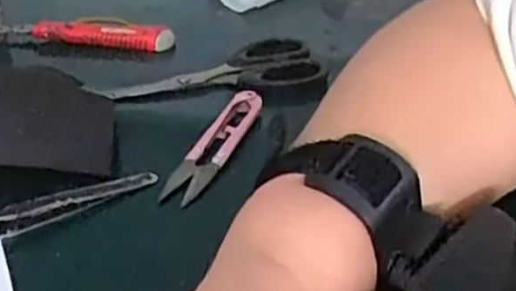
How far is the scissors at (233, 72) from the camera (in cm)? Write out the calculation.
Edges: (82, 87), (321, 65)
Actual span parallel to the image plane ≈ 16.4 cm
Apparent span = √((321 - 82)² + (87 - 65)²) = 240 px
Focal length ≈ 700 px
Depth = focal length × actual span / apparent span = 700 × 16.4 / 240 = 47.8 cm
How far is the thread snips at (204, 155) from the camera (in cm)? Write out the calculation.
Edges: (250, 90), (160, 202)
Actual span parallel to the image plane ≈ 8.3 cm
Apparent span = √((250 - 160)² + (202 - 90)²) = 144 px
Depth = focal length × actual span / apparent span = 700 × 8.3 / 144 = 40.3 cm
